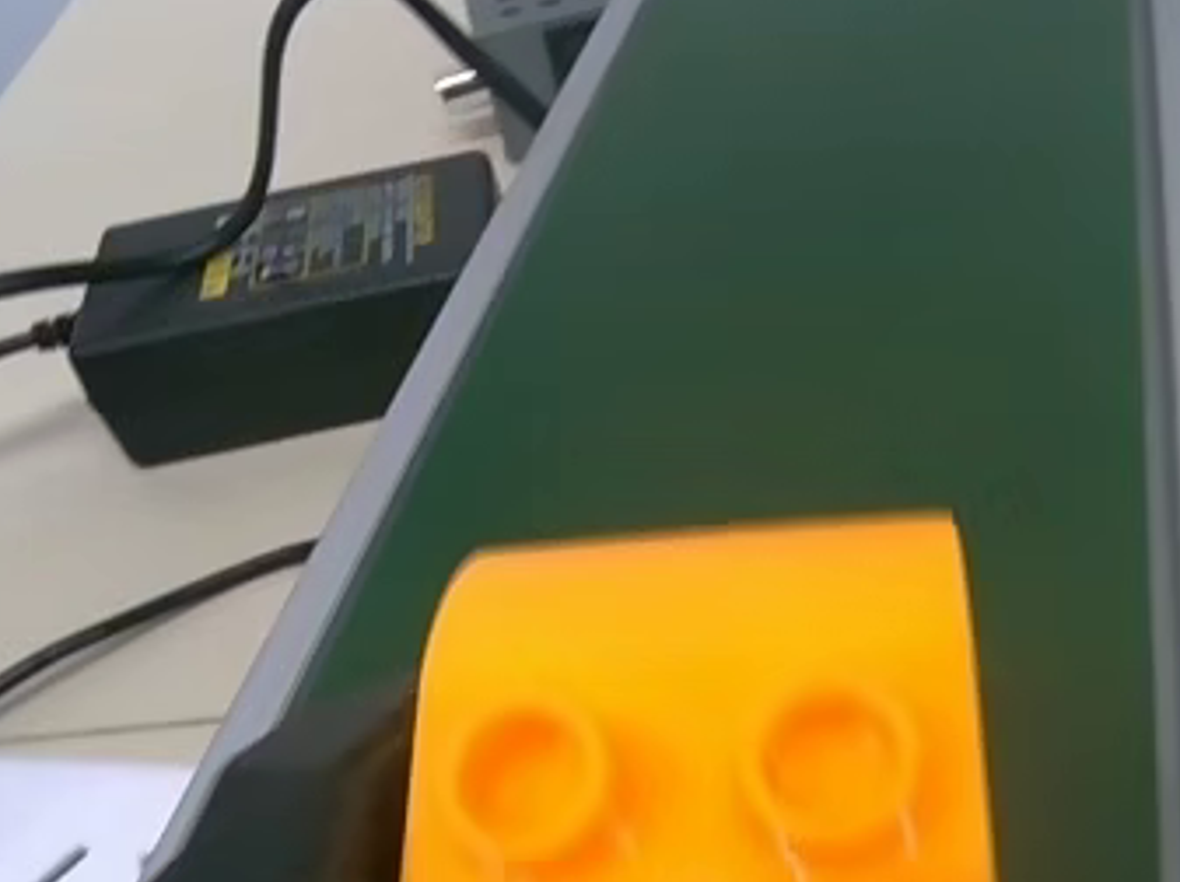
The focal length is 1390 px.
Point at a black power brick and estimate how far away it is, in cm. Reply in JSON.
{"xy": [281, 337], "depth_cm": 28.4}
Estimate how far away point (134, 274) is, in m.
0.297
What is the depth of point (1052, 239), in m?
0.175
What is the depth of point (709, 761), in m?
0.078
